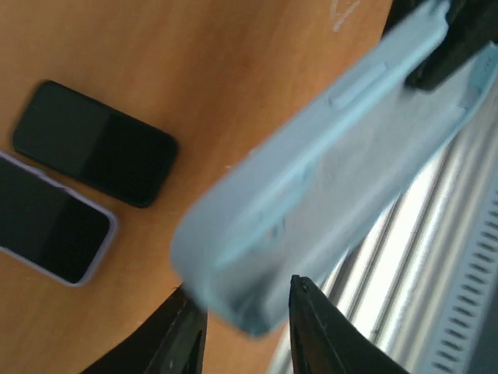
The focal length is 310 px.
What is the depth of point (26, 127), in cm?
28.5
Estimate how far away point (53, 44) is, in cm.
30.4
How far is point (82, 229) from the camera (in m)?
0.276
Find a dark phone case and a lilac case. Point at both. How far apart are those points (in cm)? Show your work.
Dark phone case: pixel (26, 134), depth ≈ 28.4 cm
Lilac case: pixel (39, 173), depth ≈ 28.0 cm
Difference across the image ≈ 4.0 cm
Depth difference = 28.4 − 28.0 = 0.4 cm
Total distance = √(difference across the image² + depth difference²) = √(4.0² + 0.4²) = 4.0 cm
